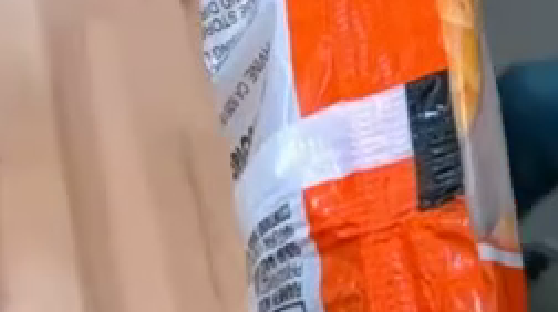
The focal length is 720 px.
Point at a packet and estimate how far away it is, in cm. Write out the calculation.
Position in the image: (342, 16)
Edge pixels: (246, 237), (512, 199)
Size in pixels = sqrt((512 - 246)^2 + (237 - 199)^2) = 269 px
Physical size ≈ 3.1 cm
Distance = focal length * physical size / size in pixels = 720 * 3.1 / 269 = 8.3 cm
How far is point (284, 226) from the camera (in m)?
0.080
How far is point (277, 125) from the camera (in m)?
0.082
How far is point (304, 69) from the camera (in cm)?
8.1
